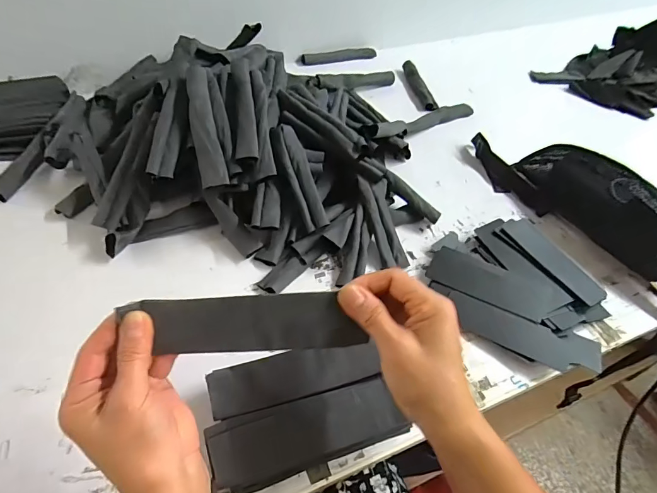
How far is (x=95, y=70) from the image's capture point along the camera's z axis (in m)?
0.846

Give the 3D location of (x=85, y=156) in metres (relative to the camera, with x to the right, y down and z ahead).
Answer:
(-0.366, -0.136, 0.600)

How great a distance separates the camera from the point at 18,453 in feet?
1.293

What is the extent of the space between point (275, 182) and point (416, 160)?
0.971ft

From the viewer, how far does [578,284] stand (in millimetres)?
520

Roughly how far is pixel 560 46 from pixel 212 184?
103.7 cm

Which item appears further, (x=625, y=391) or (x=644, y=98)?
(x=625, y=391)

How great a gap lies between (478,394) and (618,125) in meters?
0.772

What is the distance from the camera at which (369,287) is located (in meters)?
0.309

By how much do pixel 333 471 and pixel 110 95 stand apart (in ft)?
2.360

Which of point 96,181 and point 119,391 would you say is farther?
point 96,181

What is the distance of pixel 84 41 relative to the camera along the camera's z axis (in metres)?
0.853

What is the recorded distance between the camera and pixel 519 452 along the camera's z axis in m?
1.106

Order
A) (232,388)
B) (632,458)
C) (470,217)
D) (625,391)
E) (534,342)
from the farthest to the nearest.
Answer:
(625,391) > (632,458) > (470,217) > (534,342) > (232,388)

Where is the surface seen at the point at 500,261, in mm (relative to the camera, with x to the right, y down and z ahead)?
(237, 21, 548)

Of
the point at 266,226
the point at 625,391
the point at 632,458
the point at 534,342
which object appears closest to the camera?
the point at 534,342

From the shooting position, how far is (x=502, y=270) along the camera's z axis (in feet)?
1.777

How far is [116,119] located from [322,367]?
59.2 centimetres

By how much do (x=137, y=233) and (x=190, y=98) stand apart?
20.7cm

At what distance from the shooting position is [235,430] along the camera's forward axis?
36.4cm

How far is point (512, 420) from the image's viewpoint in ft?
3.633

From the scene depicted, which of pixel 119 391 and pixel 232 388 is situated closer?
pixel 119 391

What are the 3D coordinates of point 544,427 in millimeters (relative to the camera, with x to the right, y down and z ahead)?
(620, 519, 1144)
